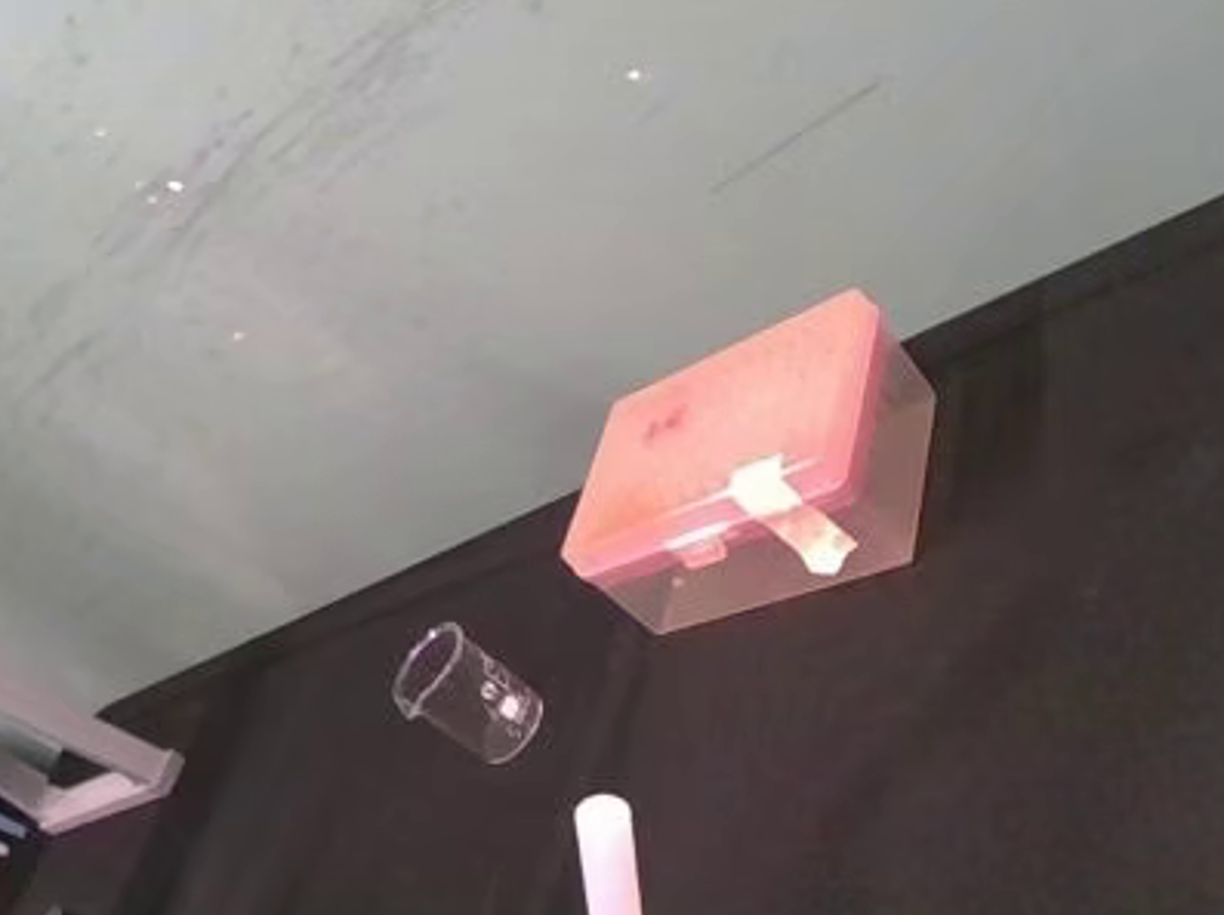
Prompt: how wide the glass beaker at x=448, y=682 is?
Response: 3.4 cm

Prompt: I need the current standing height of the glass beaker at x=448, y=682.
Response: 5.0 cm

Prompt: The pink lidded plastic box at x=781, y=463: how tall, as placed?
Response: 5.6 cm

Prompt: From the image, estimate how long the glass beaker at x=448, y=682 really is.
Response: 6.0 cm

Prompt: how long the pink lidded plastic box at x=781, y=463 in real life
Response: 13.9 cm

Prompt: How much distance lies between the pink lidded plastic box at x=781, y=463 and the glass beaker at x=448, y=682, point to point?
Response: 16.0 cm

